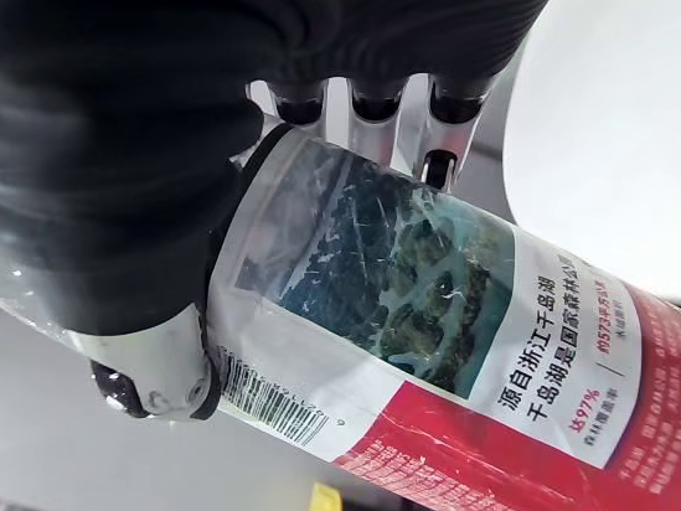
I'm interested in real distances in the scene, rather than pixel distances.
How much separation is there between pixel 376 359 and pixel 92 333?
5.1 centimetres

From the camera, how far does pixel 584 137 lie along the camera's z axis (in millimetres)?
301

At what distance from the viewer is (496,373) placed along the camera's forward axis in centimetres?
7.9

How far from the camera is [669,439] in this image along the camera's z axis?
8.0 cm

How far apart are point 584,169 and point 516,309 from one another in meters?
0.26

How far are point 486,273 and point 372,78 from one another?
0.156 feet

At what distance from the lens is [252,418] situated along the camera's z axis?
0.291ft

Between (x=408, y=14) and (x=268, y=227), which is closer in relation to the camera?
(x=408, y=14)

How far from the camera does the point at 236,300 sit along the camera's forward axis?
75mm

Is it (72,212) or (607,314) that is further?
(607,314)

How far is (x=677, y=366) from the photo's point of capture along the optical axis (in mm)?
86

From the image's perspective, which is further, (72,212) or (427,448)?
(427,448)

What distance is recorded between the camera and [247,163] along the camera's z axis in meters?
0.08

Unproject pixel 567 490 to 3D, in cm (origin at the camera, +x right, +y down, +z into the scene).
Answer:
(4.7, 4.9, 7.8)

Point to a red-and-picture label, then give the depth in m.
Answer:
[458,330], 0.080 m

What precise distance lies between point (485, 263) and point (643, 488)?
5.6cm

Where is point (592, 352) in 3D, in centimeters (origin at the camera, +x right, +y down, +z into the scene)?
(5.4, 2.1, 8.2)

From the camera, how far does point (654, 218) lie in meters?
0.21
